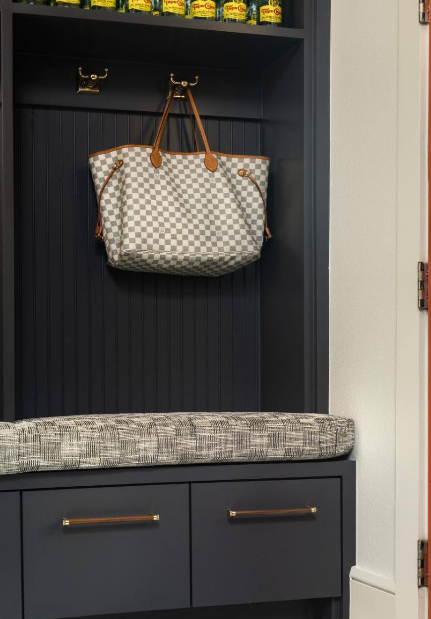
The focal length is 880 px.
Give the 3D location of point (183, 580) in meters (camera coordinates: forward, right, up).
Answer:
(2.17, -0.08, -0.66)

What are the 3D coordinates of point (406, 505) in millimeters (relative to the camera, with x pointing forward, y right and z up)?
(2078, 447, -458)

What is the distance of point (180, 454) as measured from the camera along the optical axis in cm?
216

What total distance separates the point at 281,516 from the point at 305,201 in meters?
0.86

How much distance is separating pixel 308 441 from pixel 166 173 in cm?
87

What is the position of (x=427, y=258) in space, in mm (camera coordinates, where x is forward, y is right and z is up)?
(2054, 496, 118)

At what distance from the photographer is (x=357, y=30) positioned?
91.9 inches

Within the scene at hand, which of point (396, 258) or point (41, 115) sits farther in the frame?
point (41, 115)

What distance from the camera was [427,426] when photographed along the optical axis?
2.04 meters

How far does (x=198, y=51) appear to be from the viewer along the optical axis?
2583 millimetres

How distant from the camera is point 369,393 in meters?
2.26

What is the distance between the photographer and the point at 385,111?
219 centimetres

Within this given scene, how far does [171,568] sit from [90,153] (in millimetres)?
1241

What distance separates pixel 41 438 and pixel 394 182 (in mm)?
1046

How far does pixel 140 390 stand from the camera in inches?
108

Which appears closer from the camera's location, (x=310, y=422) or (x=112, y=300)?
(x=310, y=422)

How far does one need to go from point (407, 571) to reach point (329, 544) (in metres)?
0.26

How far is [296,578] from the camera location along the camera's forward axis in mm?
2247

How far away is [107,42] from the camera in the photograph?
2.50 m

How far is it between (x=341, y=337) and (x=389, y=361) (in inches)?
10.3

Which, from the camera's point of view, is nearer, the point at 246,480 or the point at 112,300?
the point at 246,480
